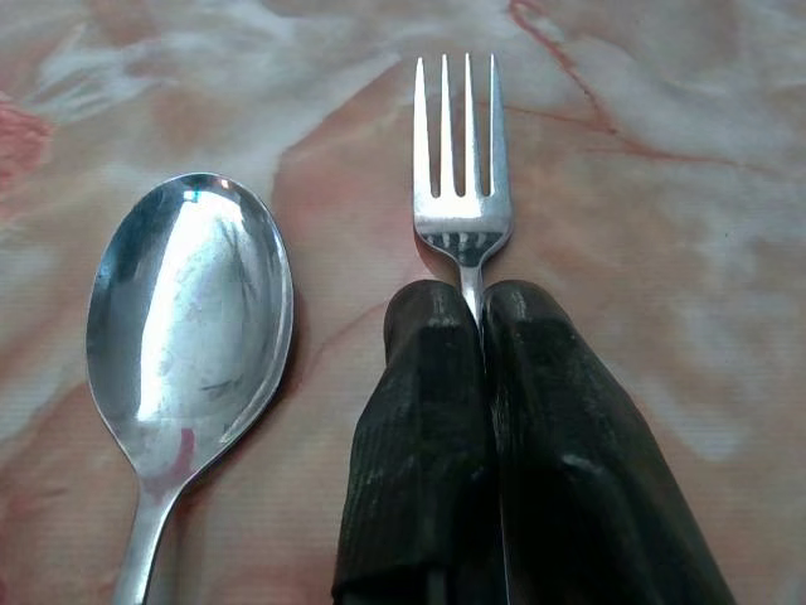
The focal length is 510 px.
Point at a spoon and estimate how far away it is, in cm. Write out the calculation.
Position in the image: (190, 328)
Edge pixels: (91, 388), (276, 388)
Size in the image = 276 - 91 = 185 px
Actual size ~ 3.6 cm
Depth = focal length * actual size / size in the image = 510 * 3.6 / 185 = 9.9 cm
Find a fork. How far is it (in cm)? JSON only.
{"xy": [464, 216], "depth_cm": 12.6}
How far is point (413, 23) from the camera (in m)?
0.169
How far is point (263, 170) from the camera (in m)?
0.135
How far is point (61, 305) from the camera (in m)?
0.113
